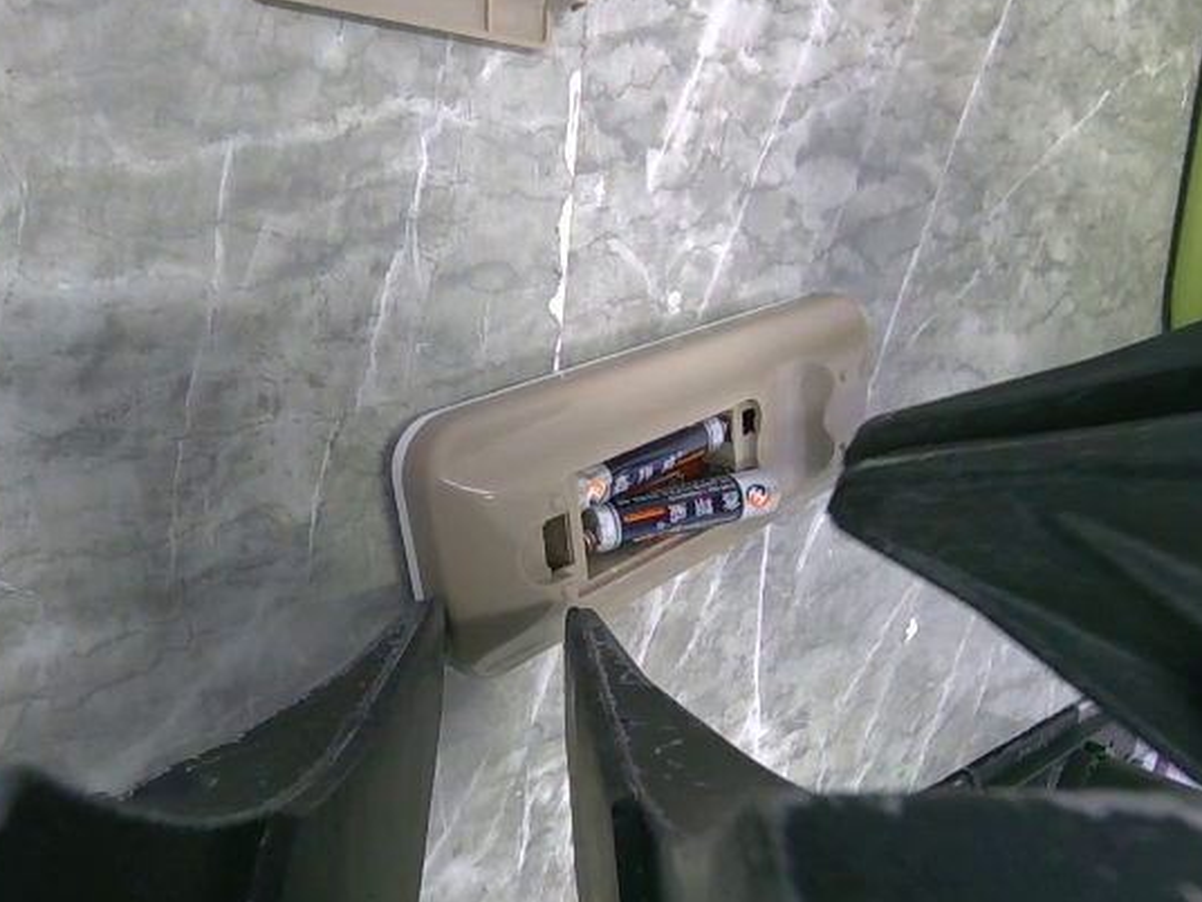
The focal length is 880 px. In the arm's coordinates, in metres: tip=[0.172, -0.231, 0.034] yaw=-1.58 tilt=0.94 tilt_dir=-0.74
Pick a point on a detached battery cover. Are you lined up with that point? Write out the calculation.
Detached battery cover: pixel (514, 25)
Spot straight below the gripper: (497, 620)
Gap right in the image ≈ 0.018 m
Gap up in the image ≈ 0.100 m
Image right, in the arm's axes = (cos(yaw), sin(yaw)) = (cos(-1.58), sin(-1.58)) = (-0.009, -1.000)
Image up, in the arm's axes = (-sin(yaw), cos(yaw)) = (1.000, -0.009)
Move = gap right × image right + gap up × image up = 0.018 × (-0.009, -1.000) + 0.100 × (1.000, -0.009) = (0.100, -0.019) m
Goal = tip + move = (0.172, -0.231) + (0.100, -0.019) = (0.272, -0.250) m
Distance to move = √(0.100² + (-0.019)²) = 0.102 m
Lined up (within 0.02 m)? 0.102 ≥ 0.02, so no
